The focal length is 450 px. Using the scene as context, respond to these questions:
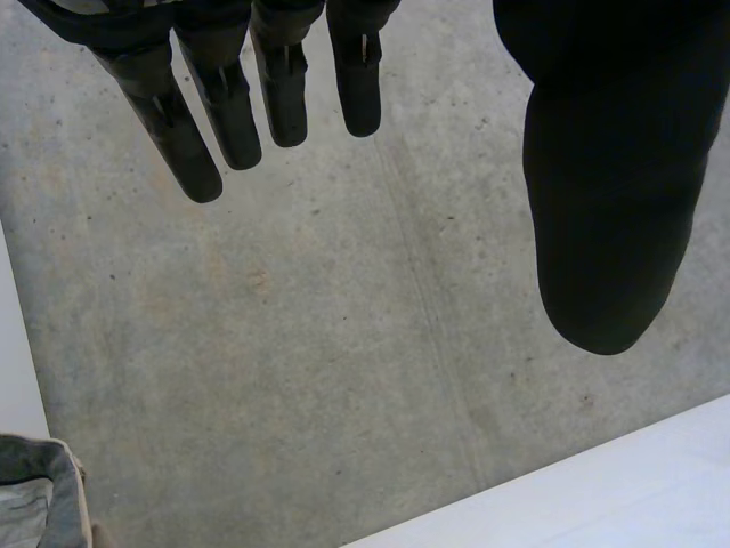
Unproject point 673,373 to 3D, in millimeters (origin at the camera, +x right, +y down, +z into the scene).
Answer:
(532, 166, 768)

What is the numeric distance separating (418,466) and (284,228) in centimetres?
41.7

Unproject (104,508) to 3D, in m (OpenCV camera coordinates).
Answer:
(-0.358, 0.316, 0.607)

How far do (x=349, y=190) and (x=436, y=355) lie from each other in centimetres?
29.6

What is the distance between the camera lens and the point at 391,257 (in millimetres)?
713

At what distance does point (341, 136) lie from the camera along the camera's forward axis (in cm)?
72.2

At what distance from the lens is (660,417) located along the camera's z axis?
2.476 ft

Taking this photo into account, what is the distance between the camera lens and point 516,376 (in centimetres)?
72.3

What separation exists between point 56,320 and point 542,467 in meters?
0.763

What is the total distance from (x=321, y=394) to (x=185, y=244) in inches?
11.84

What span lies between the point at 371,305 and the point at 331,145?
263 mm

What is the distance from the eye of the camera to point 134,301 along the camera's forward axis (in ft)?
2.109

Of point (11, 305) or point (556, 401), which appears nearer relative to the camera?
point (11, 305)

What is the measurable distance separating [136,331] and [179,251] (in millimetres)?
130

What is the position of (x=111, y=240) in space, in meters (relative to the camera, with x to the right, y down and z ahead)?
(-0.371, -0.055, 0.647)

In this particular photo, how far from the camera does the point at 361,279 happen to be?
0.701 meters

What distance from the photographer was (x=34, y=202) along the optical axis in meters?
0.637

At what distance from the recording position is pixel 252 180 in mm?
690

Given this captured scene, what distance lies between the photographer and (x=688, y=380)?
2.531 ft
